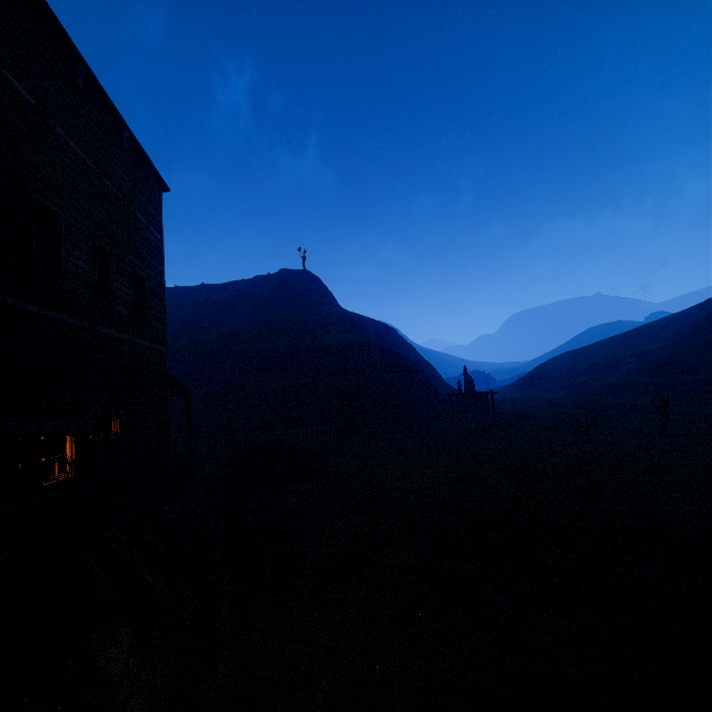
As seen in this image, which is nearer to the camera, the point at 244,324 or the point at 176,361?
the point at 176,361

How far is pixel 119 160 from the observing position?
33.1 ft

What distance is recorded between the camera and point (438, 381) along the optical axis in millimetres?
47406

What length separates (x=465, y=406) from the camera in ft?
72.3

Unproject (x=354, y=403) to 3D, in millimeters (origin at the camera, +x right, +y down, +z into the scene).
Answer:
(-108, 3071, 23125)

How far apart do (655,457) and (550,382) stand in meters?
38.2

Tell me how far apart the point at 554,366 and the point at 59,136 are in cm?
5771

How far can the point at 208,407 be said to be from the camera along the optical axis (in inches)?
888

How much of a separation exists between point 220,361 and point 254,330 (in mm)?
7659

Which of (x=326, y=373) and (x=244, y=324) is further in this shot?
(x=244, y=324)

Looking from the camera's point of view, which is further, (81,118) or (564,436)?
(564,436)

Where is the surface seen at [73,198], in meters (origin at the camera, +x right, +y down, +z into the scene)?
(-6.21, -3.46, 7.84)

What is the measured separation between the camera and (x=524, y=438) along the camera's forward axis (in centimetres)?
1672

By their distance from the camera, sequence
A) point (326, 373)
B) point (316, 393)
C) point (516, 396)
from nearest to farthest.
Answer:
point (316, 393) < point (326, 373) < point (516, 396)

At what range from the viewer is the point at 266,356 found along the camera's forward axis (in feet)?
96.5

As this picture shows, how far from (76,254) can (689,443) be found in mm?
19766

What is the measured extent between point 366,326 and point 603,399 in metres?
24.9

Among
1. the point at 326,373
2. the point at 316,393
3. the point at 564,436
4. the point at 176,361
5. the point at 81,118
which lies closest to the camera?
the point at 81,118

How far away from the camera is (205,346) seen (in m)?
32.3

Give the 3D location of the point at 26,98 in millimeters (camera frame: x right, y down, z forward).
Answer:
(-6117, -4776, 6602)

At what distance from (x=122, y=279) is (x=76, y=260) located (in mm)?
2059

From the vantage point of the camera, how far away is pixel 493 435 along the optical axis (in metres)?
18.5

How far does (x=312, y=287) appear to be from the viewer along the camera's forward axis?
49719 millimetres
